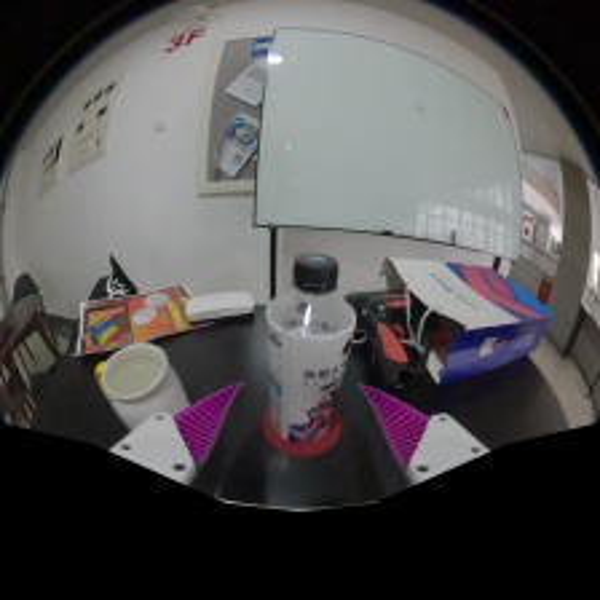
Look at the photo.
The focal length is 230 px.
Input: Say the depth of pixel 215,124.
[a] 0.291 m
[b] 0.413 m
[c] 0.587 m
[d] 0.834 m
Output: [d]
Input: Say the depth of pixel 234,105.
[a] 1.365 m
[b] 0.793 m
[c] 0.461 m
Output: [b]
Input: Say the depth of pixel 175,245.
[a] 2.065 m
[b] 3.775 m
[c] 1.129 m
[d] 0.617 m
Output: [c]
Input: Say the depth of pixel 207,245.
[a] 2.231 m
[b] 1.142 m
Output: [b]
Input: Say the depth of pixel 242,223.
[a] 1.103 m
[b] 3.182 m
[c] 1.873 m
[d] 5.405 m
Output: [a]
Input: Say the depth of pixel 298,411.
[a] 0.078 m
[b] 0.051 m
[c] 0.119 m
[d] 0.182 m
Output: [d]
